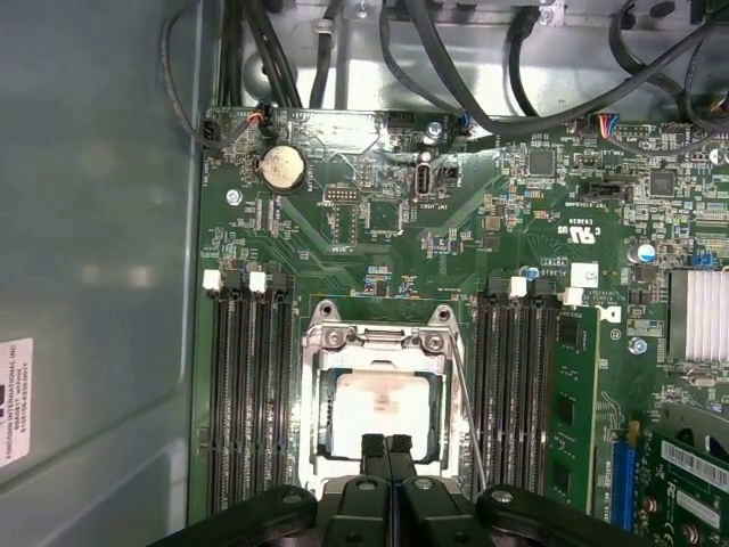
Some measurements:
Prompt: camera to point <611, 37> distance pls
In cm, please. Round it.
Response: Approx. 20 cm.

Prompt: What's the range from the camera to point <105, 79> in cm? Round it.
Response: Approx. 14 cm.

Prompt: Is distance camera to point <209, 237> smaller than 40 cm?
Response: Yep.

